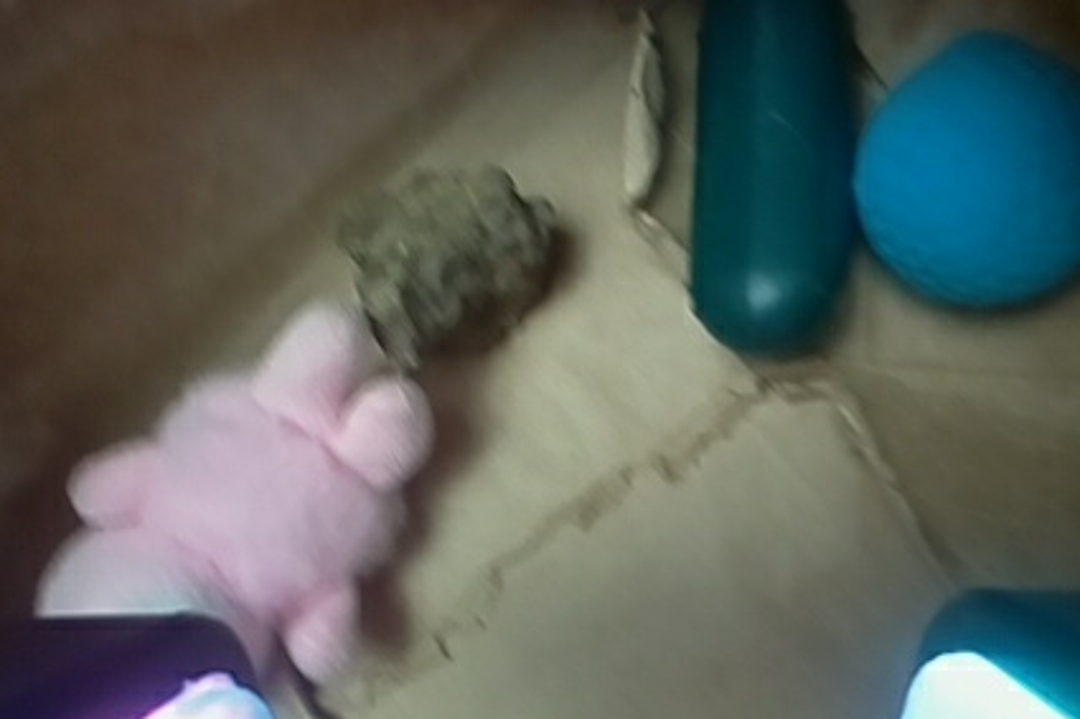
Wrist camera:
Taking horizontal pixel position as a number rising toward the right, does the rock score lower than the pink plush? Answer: no
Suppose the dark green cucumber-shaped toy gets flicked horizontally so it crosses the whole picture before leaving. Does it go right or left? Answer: left
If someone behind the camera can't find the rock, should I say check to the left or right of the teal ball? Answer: left
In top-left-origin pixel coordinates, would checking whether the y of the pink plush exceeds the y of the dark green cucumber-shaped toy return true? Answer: yes
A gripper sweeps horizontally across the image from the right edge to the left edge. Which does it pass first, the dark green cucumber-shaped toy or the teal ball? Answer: the teal ball
